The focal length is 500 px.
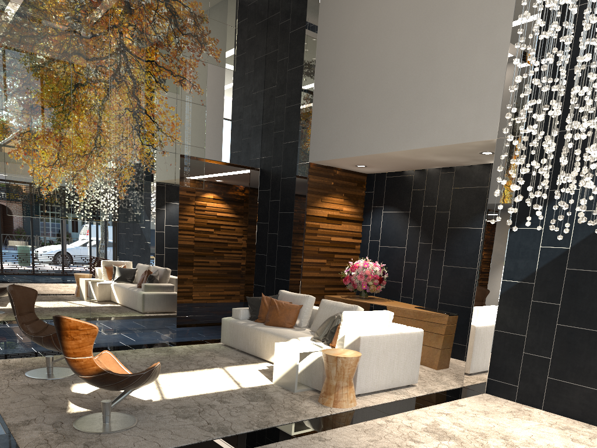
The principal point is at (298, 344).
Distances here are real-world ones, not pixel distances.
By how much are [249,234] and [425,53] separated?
4.34 m

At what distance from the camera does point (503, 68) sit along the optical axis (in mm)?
5343

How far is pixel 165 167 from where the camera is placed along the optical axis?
273 inches

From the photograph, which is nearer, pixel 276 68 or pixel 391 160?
pixel 391 160

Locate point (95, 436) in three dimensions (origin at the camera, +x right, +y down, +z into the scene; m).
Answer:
(-1.54, 0.69, 3.80)

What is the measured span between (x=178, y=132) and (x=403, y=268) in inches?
157

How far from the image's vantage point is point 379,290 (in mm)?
8044

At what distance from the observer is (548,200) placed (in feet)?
16.6

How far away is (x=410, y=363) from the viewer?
18.7ft

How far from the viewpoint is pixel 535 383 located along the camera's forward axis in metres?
5.31

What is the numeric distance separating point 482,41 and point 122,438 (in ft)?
18.1

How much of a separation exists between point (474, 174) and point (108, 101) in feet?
16.4

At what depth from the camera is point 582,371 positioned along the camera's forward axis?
194 inches

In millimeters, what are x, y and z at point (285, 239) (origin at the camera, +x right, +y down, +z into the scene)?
(-212, -1778, 8485)

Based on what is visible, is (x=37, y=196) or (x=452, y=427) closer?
(x=452, y=427)

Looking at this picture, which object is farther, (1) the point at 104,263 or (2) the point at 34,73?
(1) the point at 104,263

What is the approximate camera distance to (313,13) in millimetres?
7563

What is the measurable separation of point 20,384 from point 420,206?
605 centimetres

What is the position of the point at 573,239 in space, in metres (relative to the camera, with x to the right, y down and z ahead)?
(2.69, -1.03, 4.91)

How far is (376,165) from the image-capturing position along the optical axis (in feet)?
25.3

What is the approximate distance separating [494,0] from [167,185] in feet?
16.5

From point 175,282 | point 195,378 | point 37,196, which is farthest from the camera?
point 175,282

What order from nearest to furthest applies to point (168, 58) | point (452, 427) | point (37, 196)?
point (452, 427) < point (37, 196) < point (168, 58)
